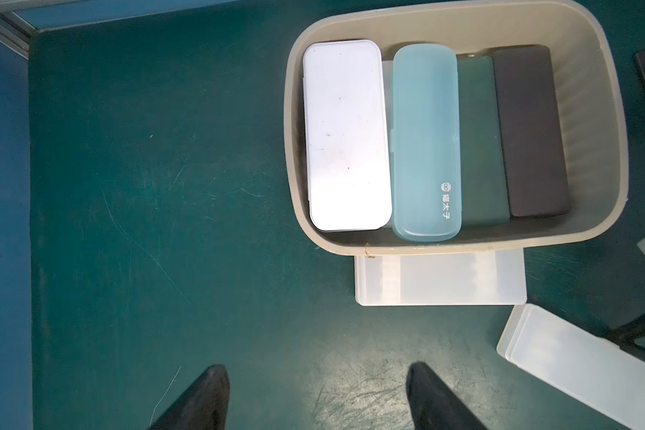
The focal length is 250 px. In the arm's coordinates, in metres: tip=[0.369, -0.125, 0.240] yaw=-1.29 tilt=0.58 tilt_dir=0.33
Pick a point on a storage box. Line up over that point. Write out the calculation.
Storage box: pixel (597, 110)
Spot straight below the gripper: (327, 277)
Gap right in the picture ≈ 0.295 m
Gap up in the picture ≈ 0.173 m
Picture right, in the arm's axes = (cos(yaw), sin(yaw)) = (cos(-1.29), sin(-1.29)) = (0.277, -0.961)
Picture up, in the arm's axes = (-sin(yaw), cos(yaw)) = (0.961, 0.277)
Move = gap right × picture right + gap up × picture up = 0.295 × (0.277, -0.961) + 0.173 × (0.961, 0.277) = (0.248, -0.236) m
New position = tip + move = (0.369, -0.125) + (0.248, -0.236) = (0.617, -0.361) m
Length of the move = √(0.248² + (-0.236)²) = 0.342 m
Lined up already (within 0.02 m)? 0.342 ≥ 0.02, so no
